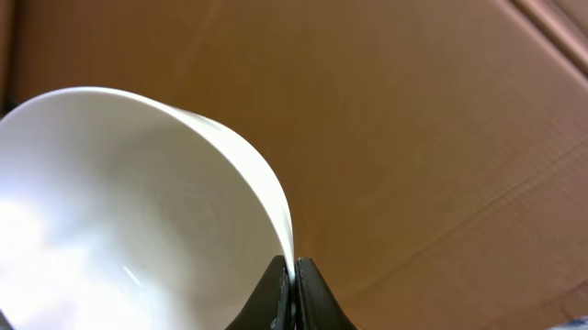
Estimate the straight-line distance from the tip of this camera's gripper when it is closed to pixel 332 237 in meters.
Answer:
0.304

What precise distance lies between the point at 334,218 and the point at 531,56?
25.5 cm

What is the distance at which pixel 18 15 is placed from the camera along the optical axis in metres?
0.332

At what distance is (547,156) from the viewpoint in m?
0.295

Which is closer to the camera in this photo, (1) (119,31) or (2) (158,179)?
(2) (158,179)

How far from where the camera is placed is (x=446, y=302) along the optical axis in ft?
1.305

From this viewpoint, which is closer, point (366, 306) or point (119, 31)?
point (119, 31)

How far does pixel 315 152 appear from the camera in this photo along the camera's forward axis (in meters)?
0.337

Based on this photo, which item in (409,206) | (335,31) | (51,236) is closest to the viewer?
(51,236)

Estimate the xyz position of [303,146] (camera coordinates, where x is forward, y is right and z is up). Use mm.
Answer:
(336, 14, 20)

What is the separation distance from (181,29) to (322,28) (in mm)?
148

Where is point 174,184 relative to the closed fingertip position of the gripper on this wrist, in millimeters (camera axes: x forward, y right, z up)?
(37, -52, 26)

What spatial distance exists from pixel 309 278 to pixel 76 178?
0.338ft

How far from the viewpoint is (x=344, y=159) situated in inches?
13.19

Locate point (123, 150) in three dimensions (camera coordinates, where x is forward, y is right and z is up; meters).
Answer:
(0.121, -0.069, 0.005)

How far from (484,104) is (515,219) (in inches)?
5.60

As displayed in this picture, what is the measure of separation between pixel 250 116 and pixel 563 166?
1.070ft

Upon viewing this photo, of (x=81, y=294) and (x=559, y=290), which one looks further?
(x=559, y=290)

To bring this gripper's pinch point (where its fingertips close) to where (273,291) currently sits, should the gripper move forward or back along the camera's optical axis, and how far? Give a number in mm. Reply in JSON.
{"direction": "back", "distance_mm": 25}

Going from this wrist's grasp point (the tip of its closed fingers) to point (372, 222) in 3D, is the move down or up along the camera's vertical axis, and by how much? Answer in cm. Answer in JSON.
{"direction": "down", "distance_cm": 3.7}

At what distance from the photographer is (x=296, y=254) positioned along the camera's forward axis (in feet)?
1.349

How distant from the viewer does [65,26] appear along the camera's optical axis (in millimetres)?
334

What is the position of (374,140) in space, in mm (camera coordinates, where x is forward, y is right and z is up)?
(320, 89, 25)

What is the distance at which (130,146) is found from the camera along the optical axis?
12.1 centimetres

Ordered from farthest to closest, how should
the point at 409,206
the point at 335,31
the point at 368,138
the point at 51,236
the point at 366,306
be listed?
the point at 366,306 → the point at 409,206 → the point at 368,138 → the point at 335,31 → the point at 51,236

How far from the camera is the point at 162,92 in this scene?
13.56 inches

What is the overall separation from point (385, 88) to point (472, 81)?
0.261 ft
